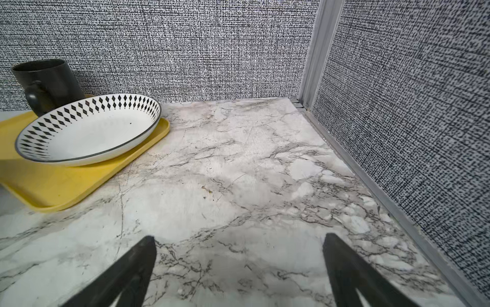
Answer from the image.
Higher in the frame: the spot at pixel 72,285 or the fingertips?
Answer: The fingertips.
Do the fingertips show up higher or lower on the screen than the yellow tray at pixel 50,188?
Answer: Lower.
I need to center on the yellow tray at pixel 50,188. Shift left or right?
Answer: Left.
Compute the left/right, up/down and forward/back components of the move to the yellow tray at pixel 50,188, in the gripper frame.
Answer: Left by 0.265 meters, down by 0.065 meters and forward by 0.126 meters.
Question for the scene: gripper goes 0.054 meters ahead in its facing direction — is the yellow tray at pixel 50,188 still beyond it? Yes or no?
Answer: Yes.
